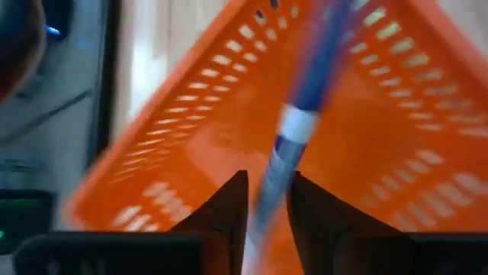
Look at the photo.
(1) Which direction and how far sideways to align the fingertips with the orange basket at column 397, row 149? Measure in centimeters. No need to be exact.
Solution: right by 7 centimeters
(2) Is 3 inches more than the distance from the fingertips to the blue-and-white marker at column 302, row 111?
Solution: yes
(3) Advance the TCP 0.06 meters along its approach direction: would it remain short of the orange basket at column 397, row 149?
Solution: no
